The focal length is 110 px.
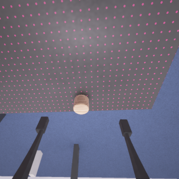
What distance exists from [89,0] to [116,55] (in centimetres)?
6.9

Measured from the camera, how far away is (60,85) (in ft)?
0.57

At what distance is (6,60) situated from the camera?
147 millimetres

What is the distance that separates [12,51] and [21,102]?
0.10m

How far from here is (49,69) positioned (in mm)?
157

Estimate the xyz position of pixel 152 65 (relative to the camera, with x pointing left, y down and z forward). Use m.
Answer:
(-0.088, -0.035, 0.157)

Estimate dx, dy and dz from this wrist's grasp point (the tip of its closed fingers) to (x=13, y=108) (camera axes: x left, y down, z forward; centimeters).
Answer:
(14.6, 0.0, 7.2)

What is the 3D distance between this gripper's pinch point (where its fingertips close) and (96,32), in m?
0.11

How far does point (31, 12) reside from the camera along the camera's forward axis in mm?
115

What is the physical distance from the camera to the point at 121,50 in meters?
0.14

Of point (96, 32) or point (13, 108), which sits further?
point (13, 108)

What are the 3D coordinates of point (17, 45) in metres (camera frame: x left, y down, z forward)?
(0.095, -0.058, 0.136)

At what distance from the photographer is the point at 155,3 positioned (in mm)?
115

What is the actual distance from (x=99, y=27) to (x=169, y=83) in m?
1.52

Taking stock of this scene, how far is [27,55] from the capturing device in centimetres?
14.4

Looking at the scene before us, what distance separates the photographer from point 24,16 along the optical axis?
0.385 feet

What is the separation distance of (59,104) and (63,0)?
6.07 inches

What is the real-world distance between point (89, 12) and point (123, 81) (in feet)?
0.34

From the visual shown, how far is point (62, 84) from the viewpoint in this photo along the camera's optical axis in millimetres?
173

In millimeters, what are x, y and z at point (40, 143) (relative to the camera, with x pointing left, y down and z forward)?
(1037, 1134, 2198)

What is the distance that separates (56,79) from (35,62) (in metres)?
0.04
